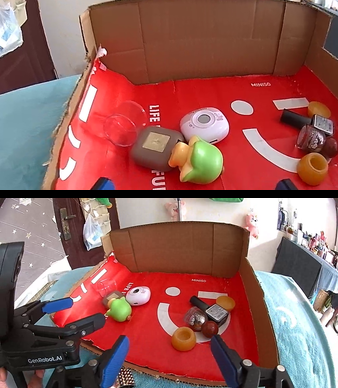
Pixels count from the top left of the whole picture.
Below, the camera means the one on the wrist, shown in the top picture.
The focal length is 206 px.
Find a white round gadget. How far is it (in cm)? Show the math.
Location: (204, 127)
Edges: (180, 120), (228, 128)
Size in pixels = √((228 − 180)² + (128 − 120)²) = 49 px
Actual size ≈ 5.4 cm
Distance from the camera = focal length × actual size ÷ size in pixels = 206 × 5.4 ÷ 49 = 22.7 cm
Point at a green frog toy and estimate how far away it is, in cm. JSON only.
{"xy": [204, 165], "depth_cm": 17.5}
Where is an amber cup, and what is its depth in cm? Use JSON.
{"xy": [312, 168], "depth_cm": 18.4}
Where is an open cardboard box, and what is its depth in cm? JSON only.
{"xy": [195, 50], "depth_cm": 29.2}
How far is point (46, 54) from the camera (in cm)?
107.4
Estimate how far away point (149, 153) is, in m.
0.198
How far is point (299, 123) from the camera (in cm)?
24.4
